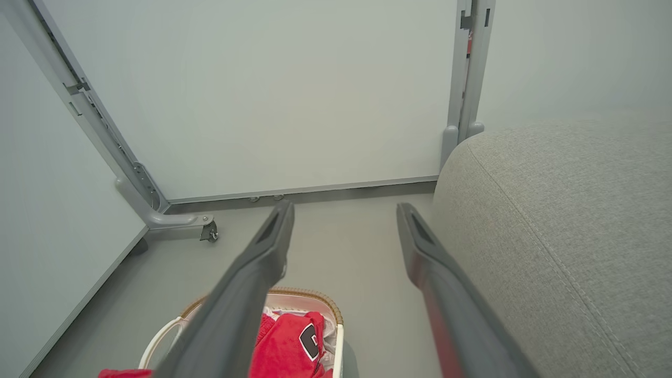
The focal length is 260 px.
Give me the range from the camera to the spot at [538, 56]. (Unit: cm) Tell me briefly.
Around 59.7 centimetres.

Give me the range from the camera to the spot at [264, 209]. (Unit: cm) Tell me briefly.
Around 91.2 centimetres.

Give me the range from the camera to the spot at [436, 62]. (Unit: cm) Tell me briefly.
Around 62.0 centimetres.

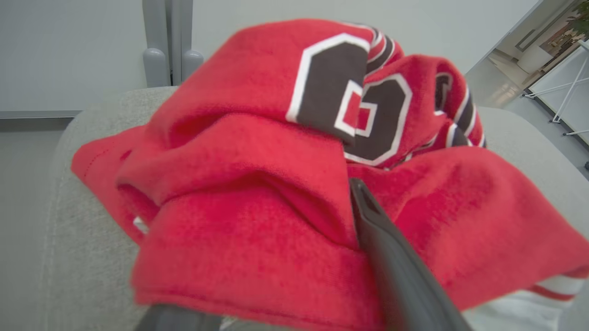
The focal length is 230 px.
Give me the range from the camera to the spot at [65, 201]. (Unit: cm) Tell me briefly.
Around 16.0 centimetres.

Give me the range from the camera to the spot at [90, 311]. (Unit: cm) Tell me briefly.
Around 12.5 centimetres.

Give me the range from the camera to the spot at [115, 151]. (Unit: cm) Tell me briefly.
Around 15.1 centimetres.

